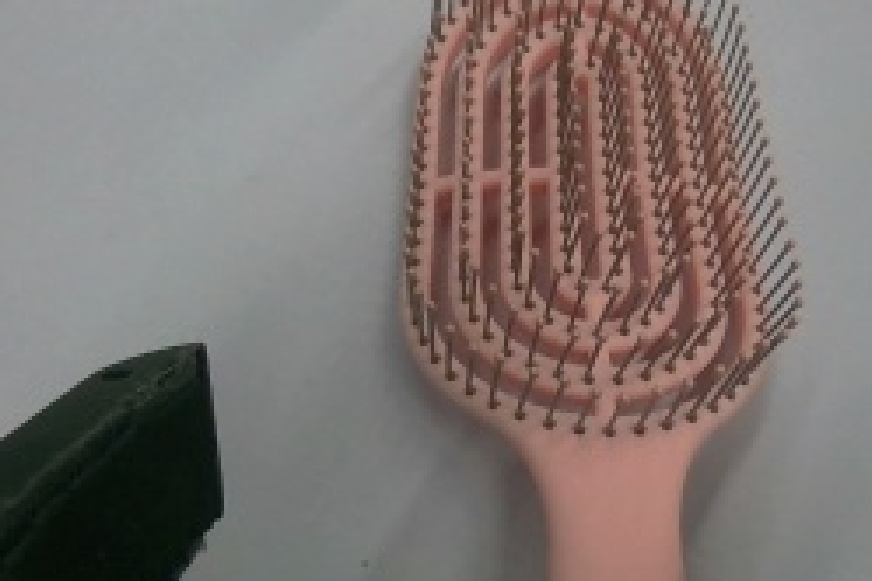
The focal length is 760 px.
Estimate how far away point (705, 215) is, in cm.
15.9
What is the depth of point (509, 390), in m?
0.128
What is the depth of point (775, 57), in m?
0.193
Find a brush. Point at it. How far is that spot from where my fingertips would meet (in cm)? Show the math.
Where the fingertips would meet: pixel (579, 372), depth ≈ 11.4 cm
Brush: pixel (604, 292), depth ≈ 14.1 cm
Ahead = object depth - fingertip depth = 14.1 - 11.4 = 2.7 cm
Right of the fingertips ≈ 0.7 cm
Down from the fingertips ≈ -1.3 cm
Distance = √(ahead² + right² + down²) = √(2.7² + 0.7² + (-1.3)²) = 3.1 cm
